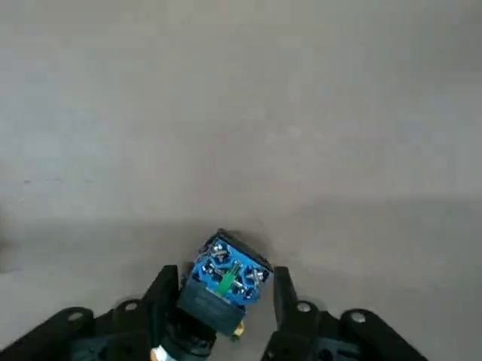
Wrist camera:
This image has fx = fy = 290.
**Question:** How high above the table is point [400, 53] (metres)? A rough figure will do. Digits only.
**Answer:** 0.00

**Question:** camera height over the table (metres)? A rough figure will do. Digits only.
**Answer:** 0.16

